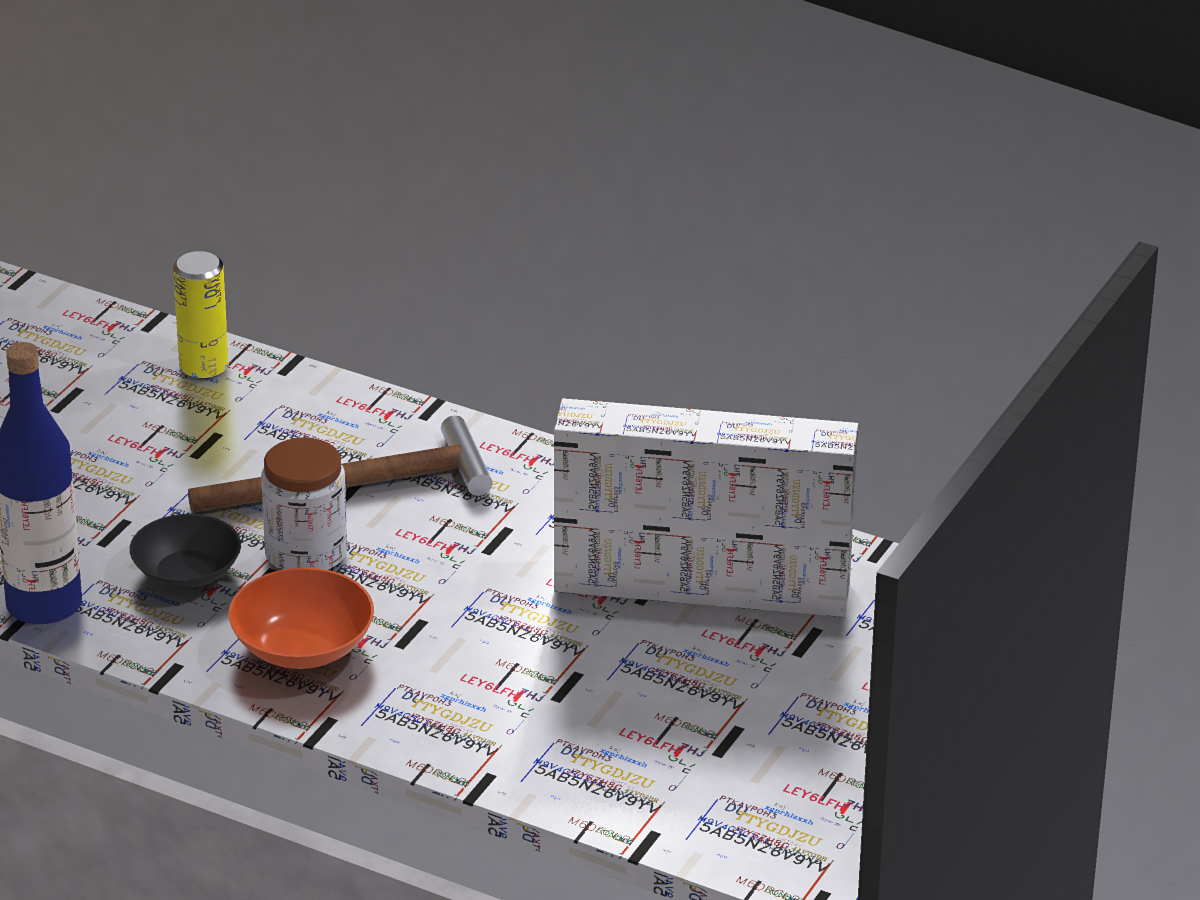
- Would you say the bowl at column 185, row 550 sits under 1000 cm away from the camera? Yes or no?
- Yes
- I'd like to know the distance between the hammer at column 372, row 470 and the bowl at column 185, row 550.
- Measured in 3D, the distance from the hammer at column 372, row 470 to the bowl at column 185, row 550 is 22 cm.
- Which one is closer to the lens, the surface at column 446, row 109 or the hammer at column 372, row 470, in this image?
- Measured from the camera, the closer of the surface at column 446, row 109 and the hammer at column 372, row 470 is the hammer at column 372, row 470.
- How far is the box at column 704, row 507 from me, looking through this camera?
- The depth of the box at column 704, row 507 is 410 cm.
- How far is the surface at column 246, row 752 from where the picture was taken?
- Relative to the camera, the surface at column 246, row 752 sits at a depth of 544 cm.
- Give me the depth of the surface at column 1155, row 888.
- The image puts the surface at column 1155, row 888 at a depth of 524 cm.
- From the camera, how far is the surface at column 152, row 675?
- The depth of the surface at column 152, row 675 is 407 cm.
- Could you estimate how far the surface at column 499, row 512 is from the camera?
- From the viewpoint of this photo, the surface at column 499, row 512 is 429 cm away.
